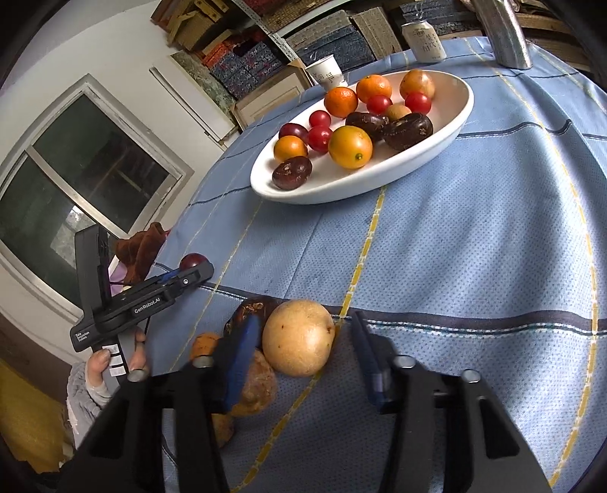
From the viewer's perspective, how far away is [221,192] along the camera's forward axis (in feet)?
1.37

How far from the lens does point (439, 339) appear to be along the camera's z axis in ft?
0.30

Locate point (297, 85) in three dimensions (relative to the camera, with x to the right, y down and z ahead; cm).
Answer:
(-4.3, -99.6, 107.9)

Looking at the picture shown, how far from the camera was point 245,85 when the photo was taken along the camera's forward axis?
4.199 feet

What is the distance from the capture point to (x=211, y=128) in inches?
52.77

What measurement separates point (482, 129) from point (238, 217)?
0.30 m

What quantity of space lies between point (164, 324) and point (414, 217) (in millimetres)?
318

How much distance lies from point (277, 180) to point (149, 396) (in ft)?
0.68

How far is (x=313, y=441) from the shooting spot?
0.09m

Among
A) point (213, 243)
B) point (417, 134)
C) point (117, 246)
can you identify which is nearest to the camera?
point (417, 134)

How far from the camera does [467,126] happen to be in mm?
149

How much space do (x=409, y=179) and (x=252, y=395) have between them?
17.8cm

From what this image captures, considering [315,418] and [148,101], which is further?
[148,101]

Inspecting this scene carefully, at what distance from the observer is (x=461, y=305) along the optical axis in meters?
0.10

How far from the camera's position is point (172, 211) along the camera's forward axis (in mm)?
1219

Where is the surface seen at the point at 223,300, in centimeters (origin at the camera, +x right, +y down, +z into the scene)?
(-7.9, 4.0, 21.3)

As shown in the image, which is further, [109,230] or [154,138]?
[154,138]

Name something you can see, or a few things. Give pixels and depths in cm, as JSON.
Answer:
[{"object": "yellow fruit", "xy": [299, 336], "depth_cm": 11.1}, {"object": "dish", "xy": [447, 128], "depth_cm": 10.9}]
